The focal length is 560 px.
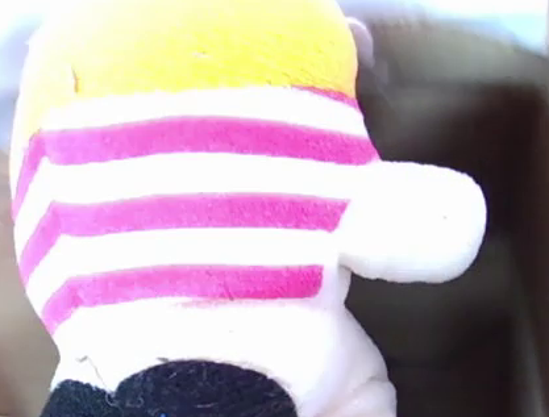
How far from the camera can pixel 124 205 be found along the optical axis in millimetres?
85

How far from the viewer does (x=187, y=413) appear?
7.1 cm

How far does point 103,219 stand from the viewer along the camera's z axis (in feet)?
0.281

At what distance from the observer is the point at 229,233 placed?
8.6cm

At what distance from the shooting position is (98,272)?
8.6 centimetres
